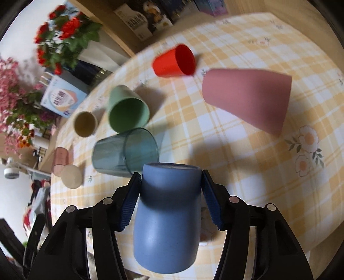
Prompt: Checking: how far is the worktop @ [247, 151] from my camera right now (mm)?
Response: 142

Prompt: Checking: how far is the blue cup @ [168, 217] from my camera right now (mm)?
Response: 82

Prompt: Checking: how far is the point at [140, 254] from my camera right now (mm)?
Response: 75

